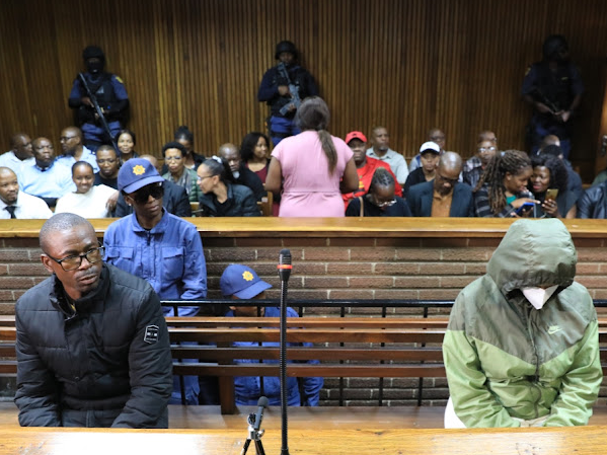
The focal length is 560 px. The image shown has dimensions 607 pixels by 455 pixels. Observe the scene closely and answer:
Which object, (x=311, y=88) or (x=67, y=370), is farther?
(x=311, y=88)

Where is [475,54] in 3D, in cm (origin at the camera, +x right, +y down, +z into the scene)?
(247, -249, 794)

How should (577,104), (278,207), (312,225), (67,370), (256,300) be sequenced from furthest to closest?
1. (577,104)
2. (278,207)
3. (312,225)
4. (256,300)
5. (67,370)

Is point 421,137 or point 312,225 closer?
point 312,225

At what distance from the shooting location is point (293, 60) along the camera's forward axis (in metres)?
7.63

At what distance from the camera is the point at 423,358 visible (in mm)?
2678

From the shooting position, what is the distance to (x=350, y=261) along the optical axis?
3.30 metres

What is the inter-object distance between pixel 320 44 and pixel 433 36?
160 centimetres

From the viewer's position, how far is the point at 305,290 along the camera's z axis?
3.36 meters

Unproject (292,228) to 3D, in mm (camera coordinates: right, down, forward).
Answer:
(-63, 6, 3205)

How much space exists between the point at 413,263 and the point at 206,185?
1643 millimetres

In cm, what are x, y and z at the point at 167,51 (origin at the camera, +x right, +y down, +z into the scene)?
(-192, -250, 800)

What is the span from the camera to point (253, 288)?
3.01 m

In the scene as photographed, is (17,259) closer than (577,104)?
Yes

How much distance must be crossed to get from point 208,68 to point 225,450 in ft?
24.2

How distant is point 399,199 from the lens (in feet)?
13.0

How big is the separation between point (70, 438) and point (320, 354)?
1451 millimetres

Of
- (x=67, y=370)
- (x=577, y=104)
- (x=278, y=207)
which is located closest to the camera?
(x=67, y=370)

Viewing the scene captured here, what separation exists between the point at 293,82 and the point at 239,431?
6.58 meters

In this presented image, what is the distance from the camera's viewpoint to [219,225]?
10.8 ft

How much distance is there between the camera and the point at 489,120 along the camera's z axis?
8190mm

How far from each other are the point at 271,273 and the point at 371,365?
0.88 meters

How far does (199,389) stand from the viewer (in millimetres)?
3007
